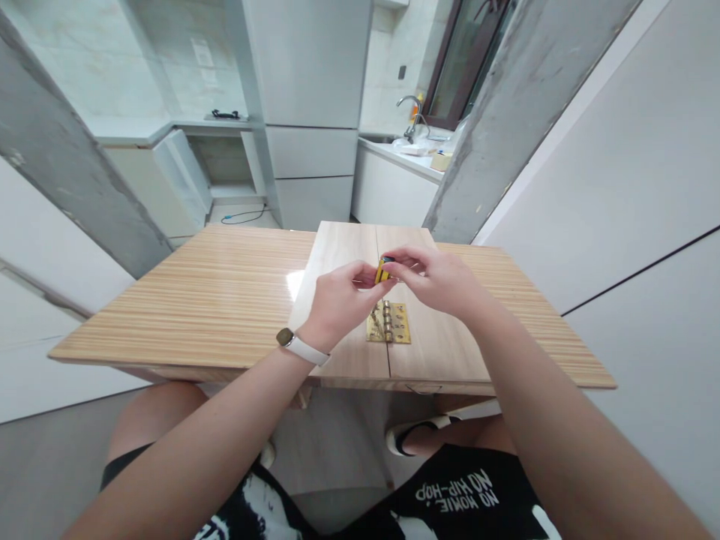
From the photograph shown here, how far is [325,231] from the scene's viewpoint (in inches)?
26.10

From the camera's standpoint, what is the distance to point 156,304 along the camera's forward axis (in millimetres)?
429

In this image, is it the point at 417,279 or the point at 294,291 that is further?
the point at 294,291

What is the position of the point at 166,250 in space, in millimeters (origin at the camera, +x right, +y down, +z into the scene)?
(-543, -74, 658)

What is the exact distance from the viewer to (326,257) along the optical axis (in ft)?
1.867

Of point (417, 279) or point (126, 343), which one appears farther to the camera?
point (126, 343)

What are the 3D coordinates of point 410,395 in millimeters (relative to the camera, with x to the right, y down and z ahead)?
(211, 694, 988)

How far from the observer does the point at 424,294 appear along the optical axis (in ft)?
0.864

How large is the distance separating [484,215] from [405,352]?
0.624 meters

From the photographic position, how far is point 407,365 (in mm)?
360

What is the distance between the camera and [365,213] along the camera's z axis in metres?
1.776

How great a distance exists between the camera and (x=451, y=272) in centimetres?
24.6

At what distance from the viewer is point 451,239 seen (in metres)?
0.893

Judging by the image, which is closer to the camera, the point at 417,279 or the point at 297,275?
the point at 417,279

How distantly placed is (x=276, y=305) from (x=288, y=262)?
14.0 centimetres

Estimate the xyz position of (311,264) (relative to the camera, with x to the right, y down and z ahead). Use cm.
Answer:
(-11.2, -1.8, 53.9)

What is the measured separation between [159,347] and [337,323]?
31.6cm

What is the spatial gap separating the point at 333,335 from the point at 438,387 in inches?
12.68

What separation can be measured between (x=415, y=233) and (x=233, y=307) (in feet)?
1.742

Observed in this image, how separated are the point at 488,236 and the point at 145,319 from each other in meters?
0.899

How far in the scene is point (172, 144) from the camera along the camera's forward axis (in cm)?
142.2
